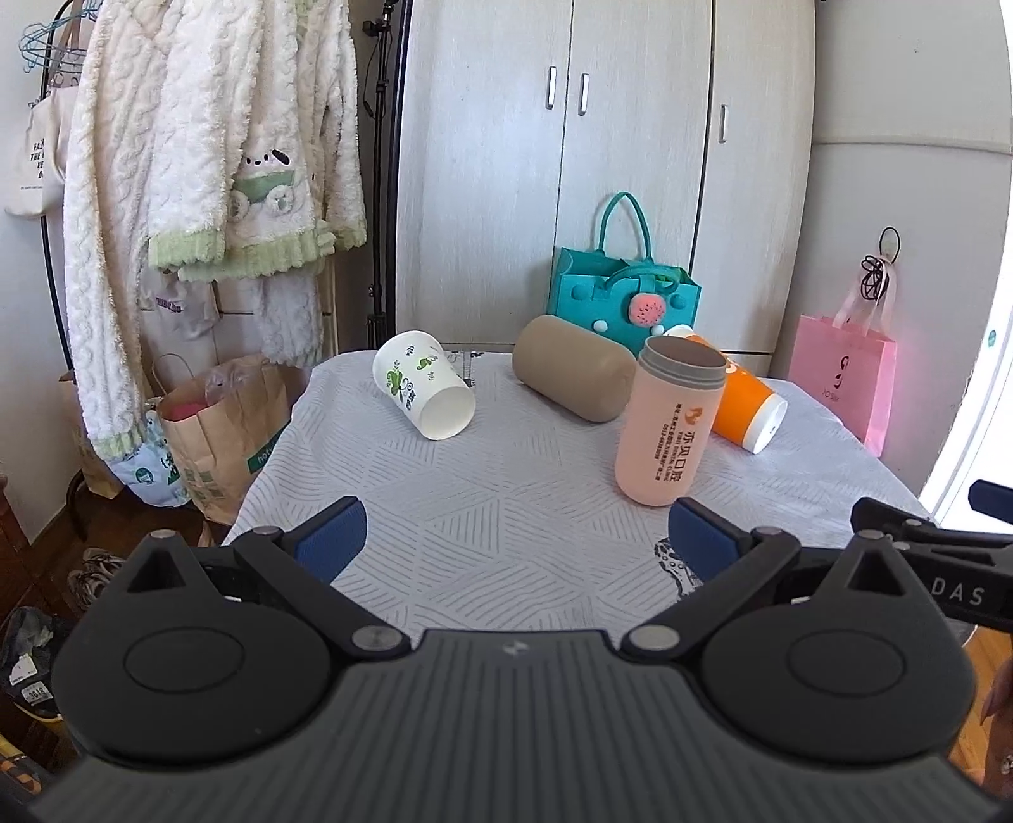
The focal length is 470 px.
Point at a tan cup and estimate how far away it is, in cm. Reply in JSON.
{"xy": [573, 376], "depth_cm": 41.6}
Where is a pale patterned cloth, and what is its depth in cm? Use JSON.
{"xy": [506, 494], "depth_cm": 33.3}
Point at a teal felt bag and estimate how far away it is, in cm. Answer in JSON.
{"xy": [624, 294], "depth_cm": 87.6}
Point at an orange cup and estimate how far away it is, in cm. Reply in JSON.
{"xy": [744, 398], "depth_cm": 39.7}
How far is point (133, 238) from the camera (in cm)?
60.2
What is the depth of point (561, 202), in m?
0.981
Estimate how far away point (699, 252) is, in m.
1.072
